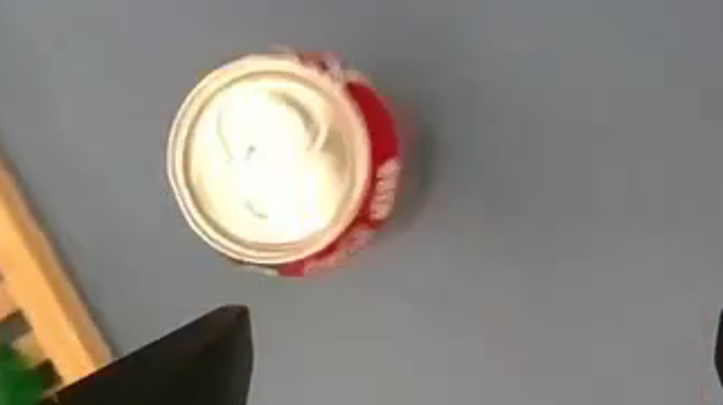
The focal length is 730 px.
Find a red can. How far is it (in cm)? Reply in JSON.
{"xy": [287, 163], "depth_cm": 18.4}
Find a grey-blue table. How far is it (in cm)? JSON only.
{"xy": [638, 138], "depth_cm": 28.9}
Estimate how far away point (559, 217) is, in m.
0.295
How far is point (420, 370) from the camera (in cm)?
30.6
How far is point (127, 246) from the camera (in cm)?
32.1
